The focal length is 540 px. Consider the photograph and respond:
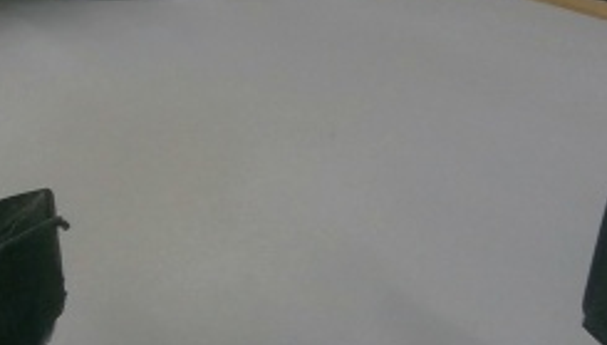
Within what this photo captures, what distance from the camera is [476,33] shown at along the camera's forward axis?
0.367m

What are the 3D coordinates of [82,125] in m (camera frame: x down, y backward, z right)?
(-0.024, -0.266, -0.112)

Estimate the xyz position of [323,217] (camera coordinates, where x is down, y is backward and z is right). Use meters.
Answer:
(0.018, -0.221, 0.008)

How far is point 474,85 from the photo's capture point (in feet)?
1.023

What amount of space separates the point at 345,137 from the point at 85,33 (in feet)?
0.657

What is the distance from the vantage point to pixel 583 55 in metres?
0.345

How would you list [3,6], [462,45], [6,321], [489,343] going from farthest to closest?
[3,6]
[462,45]
[489,343]
[6,321]

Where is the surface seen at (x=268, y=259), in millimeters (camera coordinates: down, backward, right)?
(33, -202, -13)

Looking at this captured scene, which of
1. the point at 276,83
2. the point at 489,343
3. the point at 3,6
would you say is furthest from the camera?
the point at 3,6

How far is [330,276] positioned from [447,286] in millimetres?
42

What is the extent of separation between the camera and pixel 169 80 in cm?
30.3

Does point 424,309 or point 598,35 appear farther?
point 598,35

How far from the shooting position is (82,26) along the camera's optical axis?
359 mm

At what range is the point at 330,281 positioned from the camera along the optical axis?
0.195 meters

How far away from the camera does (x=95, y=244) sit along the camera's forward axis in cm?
20.3

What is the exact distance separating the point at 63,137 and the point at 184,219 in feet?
0.289

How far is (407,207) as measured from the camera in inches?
8.99

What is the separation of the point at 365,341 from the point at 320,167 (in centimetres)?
9.2

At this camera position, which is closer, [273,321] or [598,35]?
[273,321]

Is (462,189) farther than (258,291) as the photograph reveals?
Yes

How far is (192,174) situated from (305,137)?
0.196 ft

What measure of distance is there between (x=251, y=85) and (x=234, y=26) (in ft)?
0.266

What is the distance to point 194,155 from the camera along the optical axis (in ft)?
0.821
